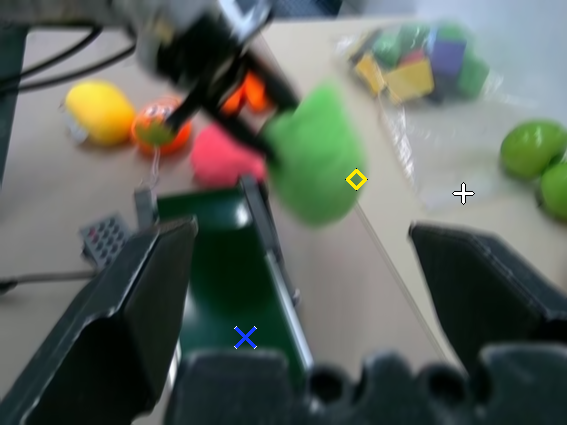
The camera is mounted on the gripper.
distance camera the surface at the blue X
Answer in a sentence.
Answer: The distance from the camera to the surface at the blue X is 0.262 m.
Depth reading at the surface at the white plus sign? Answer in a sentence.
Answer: The surface at the white plus sign is at a depth of 0.459 m.
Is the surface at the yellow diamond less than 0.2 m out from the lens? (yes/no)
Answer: No.
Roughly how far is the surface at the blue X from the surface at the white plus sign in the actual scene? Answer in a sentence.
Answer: Measured point to point, the surface at the blue X and the surface at the white plus sign are 0.352 m apart.
